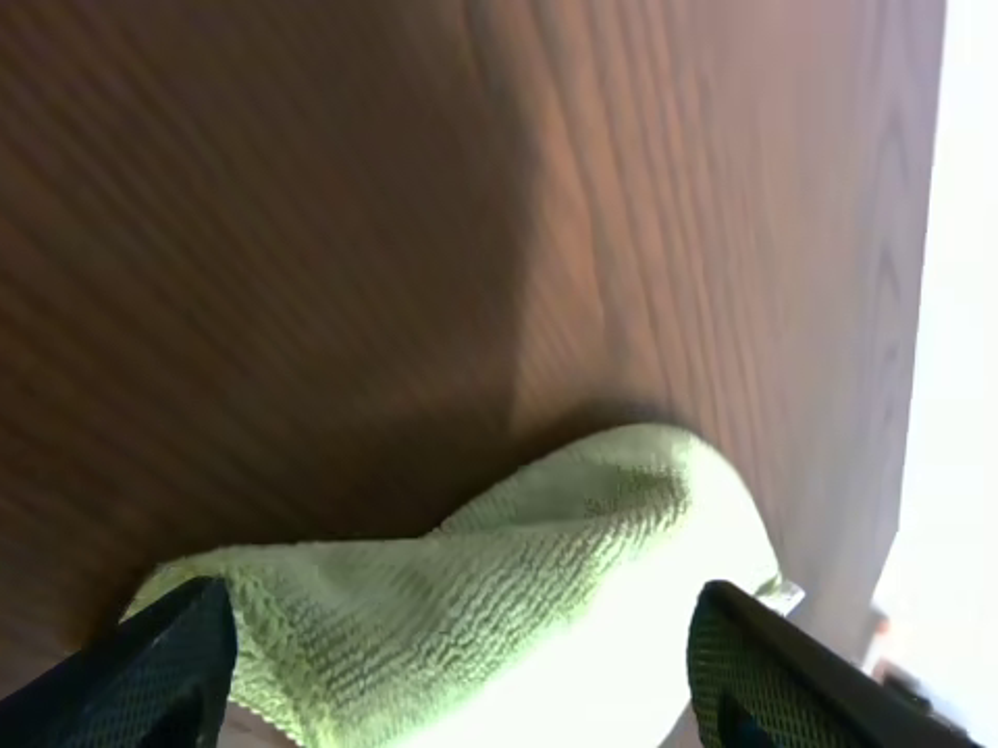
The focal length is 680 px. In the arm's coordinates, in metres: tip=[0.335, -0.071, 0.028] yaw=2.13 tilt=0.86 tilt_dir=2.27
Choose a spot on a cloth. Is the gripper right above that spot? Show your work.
Cloth: pixel (473, 593)
Where the gripper would land: (276, 508)
Error right in the image ≈ 0.029 m
Error up in the image ≈ -0.023 m
Image right, in the arm's axes = (cos(yaw), sin(yaw)) = (cos(2.13), sin(2.13)) = (-0.531, 0.848)
Image up, in the arm's axes = (-sin(yaw), cos(yaw)) = (-0.848, -0.531)
Move = error right × image right + error up × image up = 0.029 × (-0.531, 0.848) + (-0.023) × (-0.848, -0.531) = (0.004, 0.037) m
New position = tip + move = (0.335, -0.071) + (0.004, 0.037) = (0.339, -0.034) m
Length of the move = √(0.004² + 0.037²) = 0.037 m
Lined up (within 0.02 m)? 0.037 ≥ 0.02, so no
